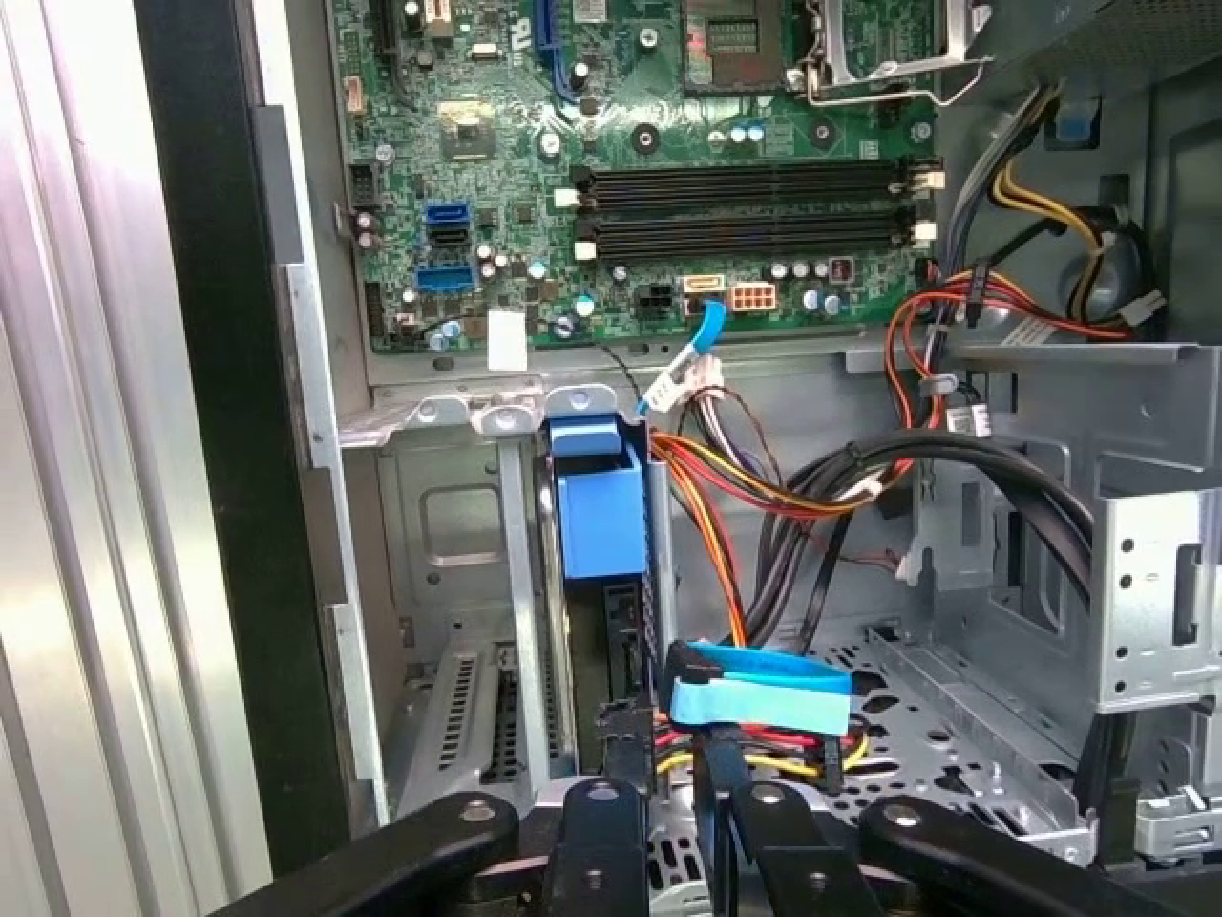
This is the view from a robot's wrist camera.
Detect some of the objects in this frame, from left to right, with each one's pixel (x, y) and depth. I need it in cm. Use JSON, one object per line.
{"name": "silver metal bracket", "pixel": [455, 738], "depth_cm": 26.9}
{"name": "silver metal bracket", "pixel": [493, 413], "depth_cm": 18.4}
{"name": "silver metal bracket", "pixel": [514, 484], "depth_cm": 19.3}
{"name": "silver metal bracket", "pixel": [554, 598], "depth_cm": 20.0}
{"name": "green motherboard", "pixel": [590, 170], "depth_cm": 31.1}
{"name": "black RAM module", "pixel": [617, 241], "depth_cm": 31.8}
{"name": "black RAM module", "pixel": [781, 184], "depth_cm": 32.3}
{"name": "black cable bundle", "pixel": [1020, 132], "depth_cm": 31.7}
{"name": "black cable bundle", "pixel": [1060, 520], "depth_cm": 24.9}
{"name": "silver metal bracket", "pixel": [1072, 837], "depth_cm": 20.8}
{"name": "silver metal bracket", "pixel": [1156, 640], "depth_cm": 20.9}
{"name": "silver metal bracket", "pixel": [1179, 826], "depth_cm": 21.2}

